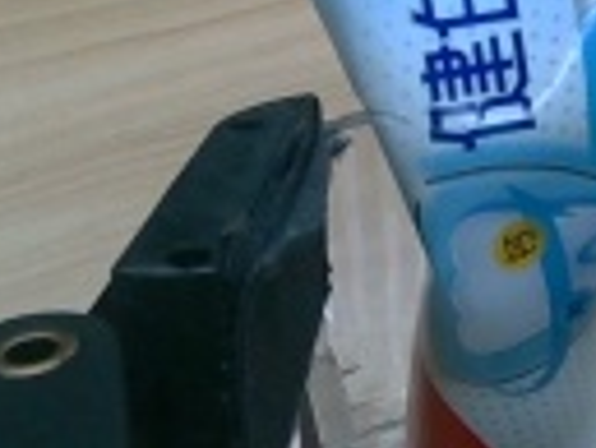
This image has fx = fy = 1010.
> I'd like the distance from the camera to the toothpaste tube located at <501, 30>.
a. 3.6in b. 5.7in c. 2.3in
a.
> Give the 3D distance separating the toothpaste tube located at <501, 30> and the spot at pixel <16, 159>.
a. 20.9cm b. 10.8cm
a.
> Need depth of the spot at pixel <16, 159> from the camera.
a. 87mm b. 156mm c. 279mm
c.
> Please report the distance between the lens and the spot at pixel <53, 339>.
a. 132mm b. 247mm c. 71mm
c.
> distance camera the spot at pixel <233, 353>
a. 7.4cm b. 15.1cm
a.
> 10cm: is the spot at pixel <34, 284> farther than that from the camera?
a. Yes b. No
a.
